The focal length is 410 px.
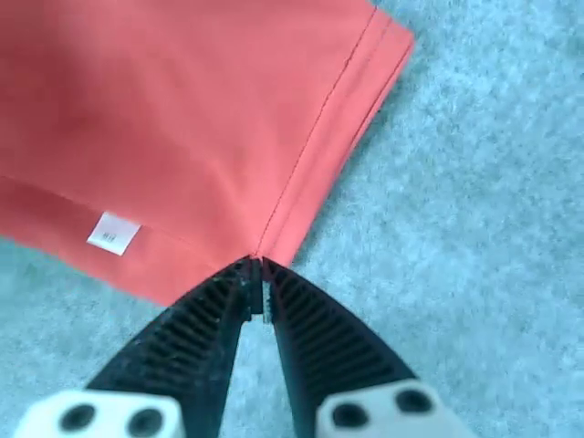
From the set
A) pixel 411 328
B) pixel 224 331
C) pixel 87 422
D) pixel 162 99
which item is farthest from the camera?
pixel 411 328

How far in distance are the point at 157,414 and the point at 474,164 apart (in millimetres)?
179

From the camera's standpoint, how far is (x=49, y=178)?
0.19 m

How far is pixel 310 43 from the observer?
168mm

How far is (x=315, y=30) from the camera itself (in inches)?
6.57

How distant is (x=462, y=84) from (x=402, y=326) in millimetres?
127

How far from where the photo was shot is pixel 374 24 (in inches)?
6.55

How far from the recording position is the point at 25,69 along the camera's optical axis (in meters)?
0.17

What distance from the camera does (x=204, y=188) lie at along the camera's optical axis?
18.7 centimetres

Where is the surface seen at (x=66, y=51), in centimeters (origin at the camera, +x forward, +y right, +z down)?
(17.0, -9.0, -6.7)

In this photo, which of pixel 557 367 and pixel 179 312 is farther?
pixel 557 367

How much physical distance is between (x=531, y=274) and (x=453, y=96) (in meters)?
0.10

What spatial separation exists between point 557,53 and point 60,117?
21.9cm

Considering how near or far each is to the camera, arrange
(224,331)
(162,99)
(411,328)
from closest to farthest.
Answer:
(224,331) → (162,99) → (411,328)

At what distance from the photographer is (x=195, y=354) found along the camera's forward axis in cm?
9.2

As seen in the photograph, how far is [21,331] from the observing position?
0.22 m

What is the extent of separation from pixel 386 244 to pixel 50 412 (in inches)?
6.62

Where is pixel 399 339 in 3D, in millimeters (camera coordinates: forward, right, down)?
(230, 62, 70)

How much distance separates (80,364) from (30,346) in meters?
0.03

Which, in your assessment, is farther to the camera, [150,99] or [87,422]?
[150,99]

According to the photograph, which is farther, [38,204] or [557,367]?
[557,367]

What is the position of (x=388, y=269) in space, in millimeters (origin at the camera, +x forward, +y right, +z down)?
(216, 53, 29)

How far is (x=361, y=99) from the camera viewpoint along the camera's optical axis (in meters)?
0.17
